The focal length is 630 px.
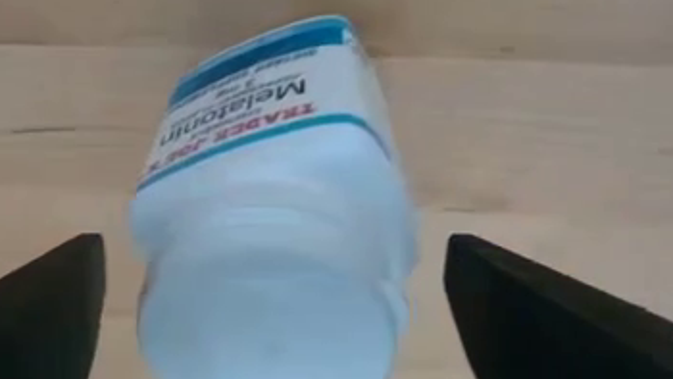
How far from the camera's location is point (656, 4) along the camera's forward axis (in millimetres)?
153

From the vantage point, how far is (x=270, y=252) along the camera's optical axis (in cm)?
8.5

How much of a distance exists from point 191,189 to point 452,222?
0.346ft

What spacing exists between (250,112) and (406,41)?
61 mm

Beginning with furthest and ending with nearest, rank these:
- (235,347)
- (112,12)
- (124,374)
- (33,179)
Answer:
(124,374)
(33,179)
(112,12)
(235,347)

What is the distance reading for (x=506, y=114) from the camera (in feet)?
0.55

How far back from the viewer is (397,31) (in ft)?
0.51

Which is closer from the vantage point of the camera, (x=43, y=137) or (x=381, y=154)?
(x=381, y=154)

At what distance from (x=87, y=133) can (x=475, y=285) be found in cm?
11.5

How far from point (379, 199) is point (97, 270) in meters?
0.05

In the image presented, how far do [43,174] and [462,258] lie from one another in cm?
12.7

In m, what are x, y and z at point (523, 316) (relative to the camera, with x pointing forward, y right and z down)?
(0.091, 0.025, 0.017)

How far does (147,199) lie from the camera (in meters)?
0.10

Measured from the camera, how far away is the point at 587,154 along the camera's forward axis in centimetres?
17.6

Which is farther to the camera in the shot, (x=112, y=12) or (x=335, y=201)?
(x=112, y=12)

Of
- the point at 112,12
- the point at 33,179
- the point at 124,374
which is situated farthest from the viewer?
the point at 124,374

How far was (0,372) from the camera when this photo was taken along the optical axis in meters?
0.06

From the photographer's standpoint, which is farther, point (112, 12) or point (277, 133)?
point (112, 12)

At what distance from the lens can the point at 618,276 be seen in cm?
20.0

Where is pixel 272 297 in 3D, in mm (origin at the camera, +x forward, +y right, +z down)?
(85, -9, 14)

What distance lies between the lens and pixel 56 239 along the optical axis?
0.19 m

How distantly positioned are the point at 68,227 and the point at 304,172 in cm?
12.1

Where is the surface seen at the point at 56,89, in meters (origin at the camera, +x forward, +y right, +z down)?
(0.159, -0.076, -0.027)
